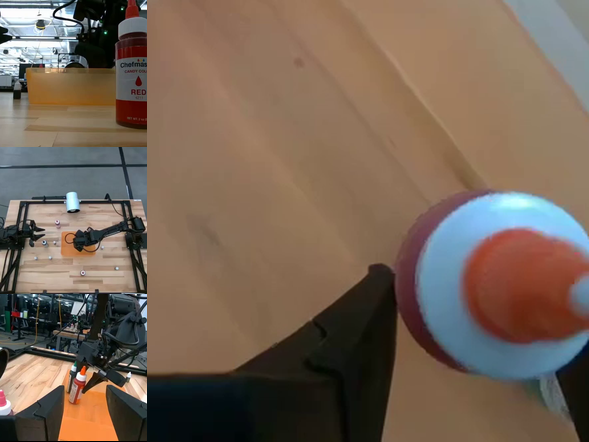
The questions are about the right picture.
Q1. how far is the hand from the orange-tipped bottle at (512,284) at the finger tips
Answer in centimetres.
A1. 4.8

